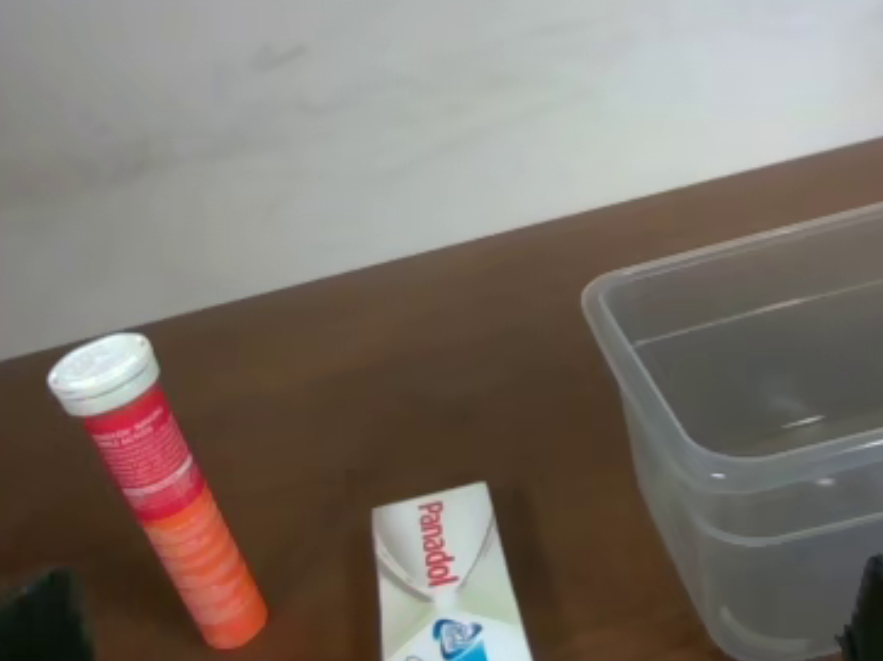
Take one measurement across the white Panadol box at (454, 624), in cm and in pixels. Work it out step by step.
Physical size ≈ 4.9 cm
Edges: (384, 629), (520, 621)
Apparent size = sqrt((520 - 384)^2 + (629 - 621)^2) = 136 px
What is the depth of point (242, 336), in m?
0.566
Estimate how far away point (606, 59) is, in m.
0.587
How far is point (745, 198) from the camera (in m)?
0.601
